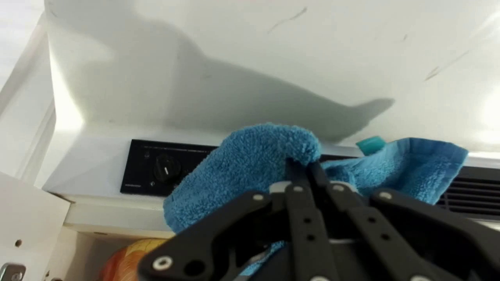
### For someone behind the camera facing the same way, is the fuzzy blue cloth at 414,167 on their left-hand side? Answer in JSON.
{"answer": "no"}

### In photo terms, if a rope tied to the fuzzy blue cloth at 414,167 is pulled rightwards, does the fuzzy blue cloth at 414,167 move toward the centre or away from the centre? Answer in JSON.
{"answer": "away from the centre"}

